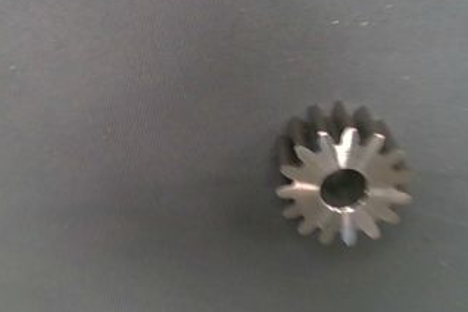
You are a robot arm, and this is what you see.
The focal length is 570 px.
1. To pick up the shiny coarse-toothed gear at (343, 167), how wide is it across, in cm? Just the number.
4.1
